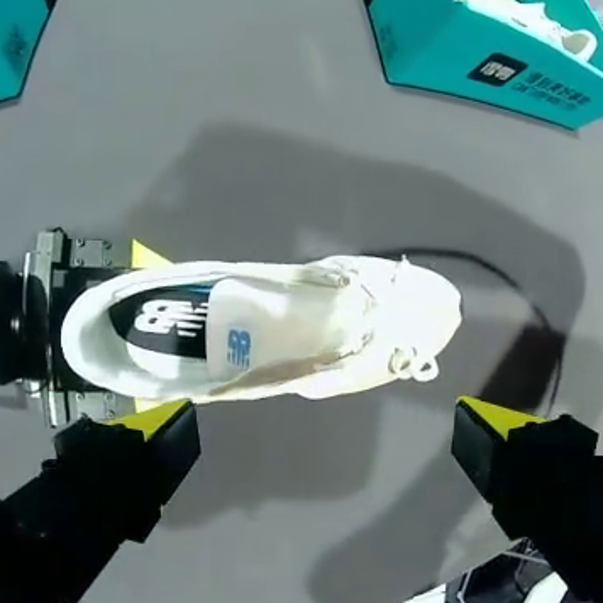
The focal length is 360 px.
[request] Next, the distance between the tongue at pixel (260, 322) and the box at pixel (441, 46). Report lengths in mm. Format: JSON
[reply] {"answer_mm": 299}
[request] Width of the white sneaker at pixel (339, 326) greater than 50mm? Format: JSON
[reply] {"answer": true}
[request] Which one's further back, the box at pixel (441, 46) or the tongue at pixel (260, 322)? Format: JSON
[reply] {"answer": "box"}
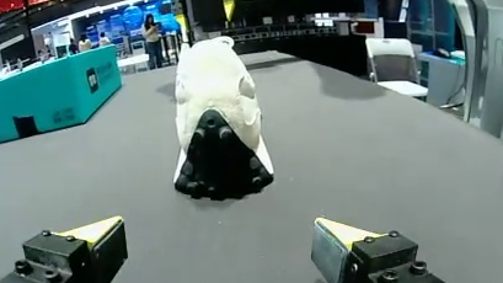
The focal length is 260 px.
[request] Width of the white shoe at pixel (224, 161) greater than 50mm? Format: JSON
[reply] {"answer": true}
